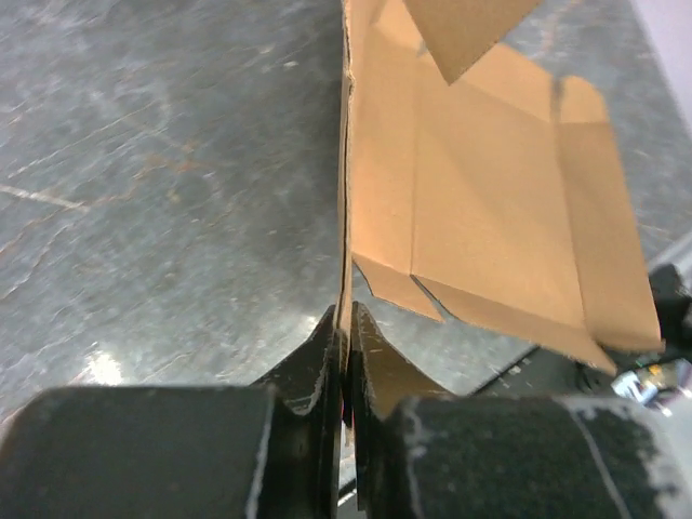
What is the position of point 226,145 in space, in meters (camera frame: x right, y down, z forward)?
(-0.105, -0.097, 0.353)

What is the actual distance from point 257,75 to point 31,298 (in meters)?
0.249

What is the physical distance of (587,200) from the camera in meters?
0.445

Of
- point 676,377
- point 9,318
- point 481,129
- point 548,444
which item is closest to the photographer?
point 548,444

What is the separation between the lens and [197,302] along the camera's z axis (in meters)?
0.331

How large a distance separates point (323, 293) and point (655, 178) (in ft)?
1.541

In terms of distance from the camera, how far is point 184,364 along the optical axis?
323 millimetres

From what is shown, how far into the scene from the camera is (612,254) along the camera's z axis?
42.3 centimetres

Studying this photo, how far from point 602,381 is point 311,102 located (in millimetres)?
423

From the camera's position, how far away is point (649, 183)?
53.5cm

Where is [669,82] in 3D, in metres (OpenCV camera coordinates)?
(0.437, -0.246, 0.577)

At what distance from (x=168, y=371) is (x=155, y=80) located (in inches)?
9.09

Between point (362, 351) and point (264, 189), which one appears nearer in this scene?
point (362, 351)

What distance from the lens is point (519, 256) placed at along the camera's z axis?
40.0cm

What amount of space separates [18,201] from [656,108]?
71.2cm

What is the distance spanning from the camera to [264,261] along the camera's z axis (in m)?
0.353

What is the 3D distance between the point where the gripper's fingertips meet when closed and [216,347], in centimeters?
21.6

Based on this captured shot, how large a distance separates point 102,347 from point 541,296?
37.3 cm

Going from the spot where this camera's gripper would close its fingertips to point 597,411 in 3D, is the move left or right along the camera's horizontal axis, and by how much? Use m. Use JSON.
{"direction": "right", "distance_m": 0.021}

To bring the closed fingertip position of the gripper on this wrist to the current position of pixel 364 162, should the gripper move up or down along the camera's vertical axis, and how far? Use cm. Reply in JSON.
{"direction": "up", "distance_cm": 10.1}

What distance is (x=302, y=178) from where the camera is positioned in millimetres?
373

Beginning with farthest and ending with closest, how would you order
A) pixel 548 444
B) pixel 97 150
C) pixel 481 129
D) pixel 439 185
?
pixel 481 129 → pixel 439 185 → pixel 97 150 → pixel 548 444

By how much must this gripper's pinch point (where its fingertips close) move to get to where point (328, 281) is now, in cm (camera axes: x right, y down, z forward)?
(-1.9, -0.1, 22.1)

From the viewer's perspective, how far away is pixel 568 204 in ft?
1.468

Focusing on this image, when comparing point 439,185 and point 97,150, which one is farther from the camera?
point 439,185

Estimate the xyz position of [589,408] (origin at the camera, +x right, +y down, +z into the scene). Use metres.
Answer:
(0.019, 0.012, 0.034)

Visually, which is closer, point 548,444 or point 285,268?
point 548,444
